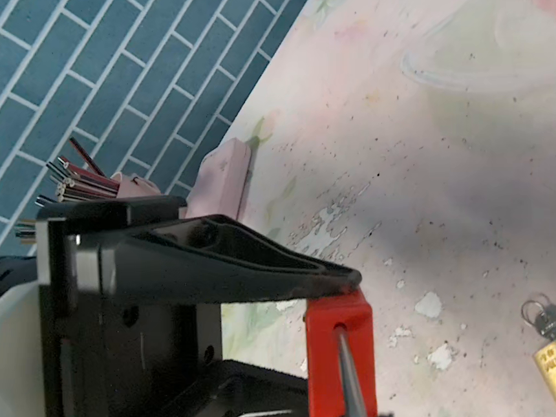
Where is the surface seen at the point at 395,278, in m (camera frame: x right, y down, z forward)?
(0.095, 0.052, 0.336)

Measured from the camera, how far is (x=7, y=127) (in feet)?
2.187

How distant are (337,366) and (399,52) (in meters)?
0.390

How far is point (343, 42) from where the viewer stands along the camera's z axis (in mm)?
547

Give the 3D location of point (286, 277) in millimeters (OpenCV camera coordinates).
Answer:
(5, 21, 147)

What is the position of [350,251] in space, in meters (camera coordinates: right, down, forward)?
(0.068, 0.036, 0.387)

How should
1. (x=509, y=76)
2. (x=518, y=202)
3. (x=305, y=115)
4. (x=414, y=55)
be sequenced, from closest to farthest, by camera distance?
(x=518, y=202) < (x=509, y=76) < (x=414, y=55) < (x=305, y=115)

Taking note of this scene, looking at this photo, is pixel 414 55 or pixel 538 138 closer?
pixel 538 138

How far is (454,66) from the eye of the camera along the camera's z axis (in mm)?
373

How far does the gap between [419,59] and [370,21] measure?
0.129m

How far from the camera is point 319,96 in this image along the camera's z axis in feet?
1.762

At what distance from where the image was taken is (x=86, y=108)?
692 mm

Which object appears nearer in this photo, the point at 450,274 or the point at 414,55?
the point at 450,274

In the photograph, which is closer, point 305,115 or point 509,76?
point 509,76

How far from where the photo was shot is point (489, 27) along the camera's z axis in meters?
0.359

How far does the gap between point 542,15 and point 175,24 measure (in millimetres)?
534

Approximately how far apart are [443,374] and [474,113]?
0.192m

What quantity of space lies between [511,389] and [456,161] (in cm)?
16.3

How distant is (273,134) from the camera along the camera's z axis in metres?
0.589

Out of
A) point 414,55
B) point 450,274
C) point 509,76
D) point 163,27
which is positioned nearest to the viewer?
point 450,274

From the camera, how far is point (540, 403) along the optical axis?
0.736 ft

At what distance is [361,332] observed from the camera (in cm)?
13.3

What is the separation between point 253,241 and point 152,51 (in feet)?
1.935
